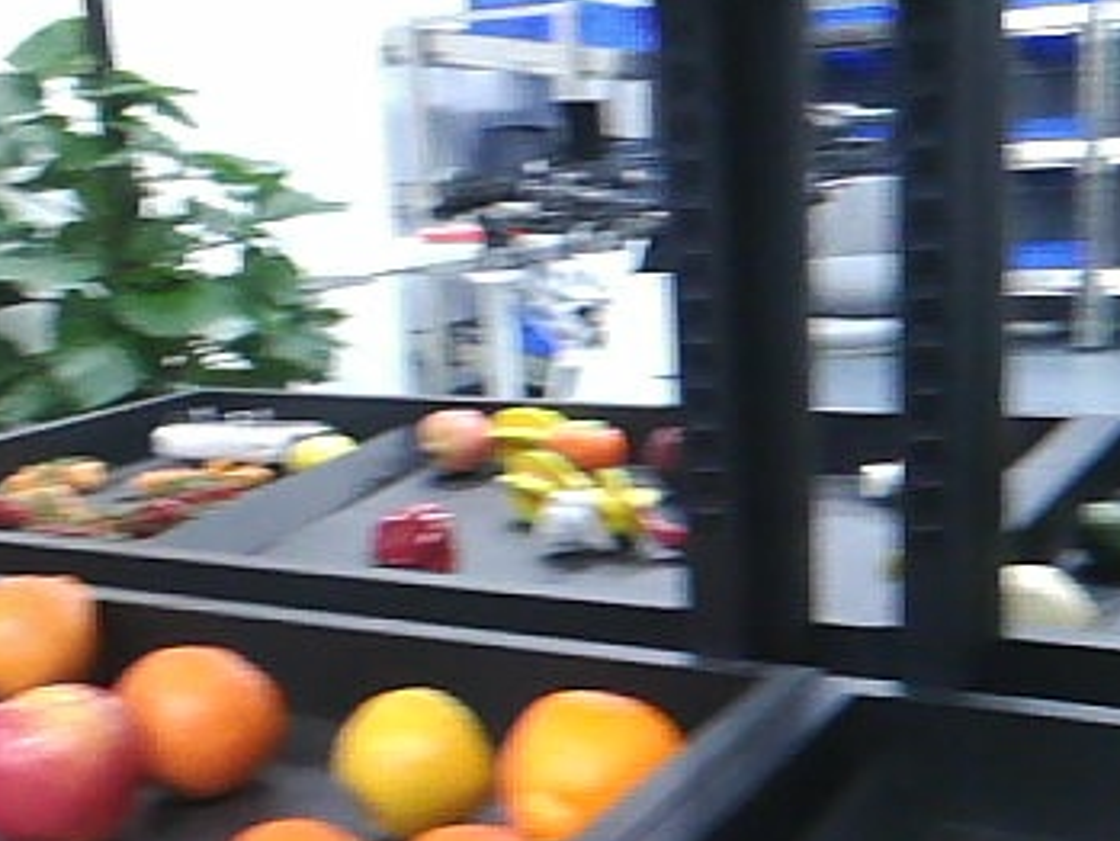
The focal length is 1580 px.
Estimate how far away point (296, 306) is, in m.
2.984
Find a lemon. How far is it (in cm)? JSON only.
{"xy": [409, 752], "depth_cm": 84.5}
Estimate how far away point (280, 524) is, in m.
1.593
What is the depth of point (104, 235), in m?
2.898
